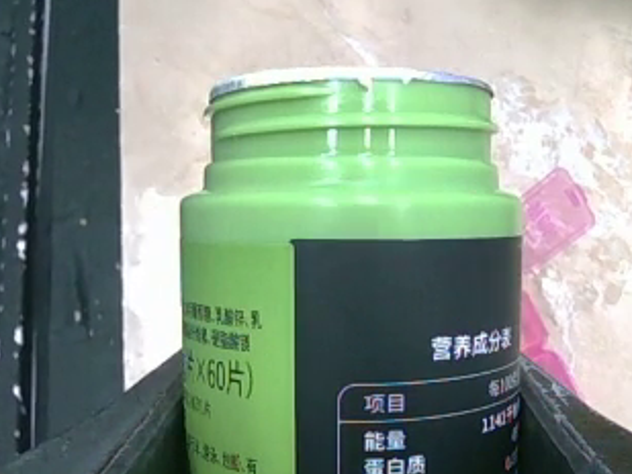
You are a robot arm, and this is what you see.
- the spot at (436, 307) or the spot at (524, 176) nearer camera: spot at (436, 307)
- the small green bottle seen at (350, 378) depth from viewpoint (cm): 9.4
- the spot at (518, 227) range from camera (cm): 10.8
- front-most of the spot at (148, 262), the spot at (463, 393): spot at (463, 393)
- estimated depth of the spot at (467, 158) (cm): 10.3
- spatial distance the spot at (383, 223) to the small green bottle seen at (350, 378) (cm): 1.9
